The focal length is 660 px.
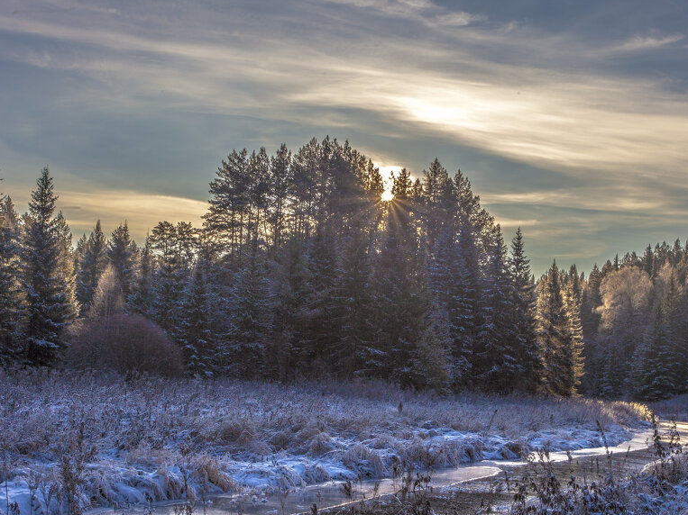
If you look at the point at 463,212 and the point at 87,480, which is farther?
the point at 463,212

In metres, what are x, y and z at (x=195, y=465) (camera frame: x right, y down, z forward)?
(-2.75, 3.88, 12.19)

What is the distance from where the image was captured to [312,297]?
3434 cm

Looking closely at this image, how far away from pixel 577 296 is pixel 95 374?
2448 inches

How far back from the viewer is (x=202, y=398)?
19.8 meters

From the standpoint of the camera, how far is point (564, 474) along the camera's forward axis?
13.3 metres

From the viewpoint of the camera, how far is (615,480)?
10.9 metres

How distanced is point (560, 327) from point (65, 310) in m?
28.3

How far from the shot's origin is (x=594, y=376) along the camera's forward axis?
62738mm

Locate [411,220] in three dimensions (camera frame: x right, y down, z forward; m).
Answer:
(5.12, -2.78, 49.30)

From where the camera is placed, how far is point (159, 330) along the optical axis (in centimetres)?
2963

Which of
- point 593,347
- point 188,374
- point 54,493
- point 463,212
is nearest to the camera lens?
point 54,493

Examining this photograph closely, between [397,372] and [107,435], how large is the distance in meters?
19.8

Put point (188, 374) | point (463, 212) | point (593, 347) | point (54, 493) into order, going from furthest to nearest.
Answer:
point (593, 347)
point (463, 212)
point (188, 374)
point (54, 493)

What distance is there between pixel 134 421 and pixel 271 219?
35.1m

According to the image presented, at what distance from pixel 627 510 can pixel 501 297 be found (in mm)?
30319

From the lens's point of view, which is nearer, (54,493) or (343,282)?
(54,493)

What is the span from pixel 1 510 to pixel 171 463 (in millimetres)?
3243

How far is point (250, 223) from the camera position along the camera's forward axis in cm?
4916

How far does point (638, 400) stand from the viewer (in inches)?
2155

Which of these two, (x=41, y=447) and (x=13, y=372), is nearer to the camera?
(x=41, y=447)

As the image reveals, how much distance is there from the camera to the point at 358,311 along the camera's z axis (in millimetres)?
33767

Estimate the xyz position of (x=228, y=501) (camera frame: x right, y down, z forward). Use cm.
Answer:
(-196, 417, 1115)
